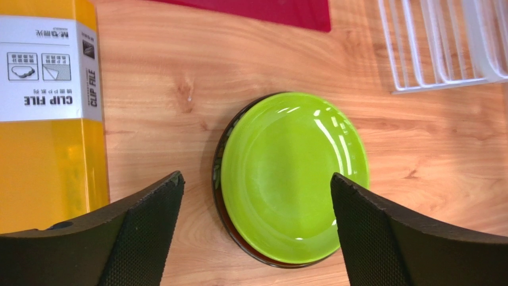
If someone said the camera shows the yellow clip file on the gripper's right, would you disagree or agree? disagree
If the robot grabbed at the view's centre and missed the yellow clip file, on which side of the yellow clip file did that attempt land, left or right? right
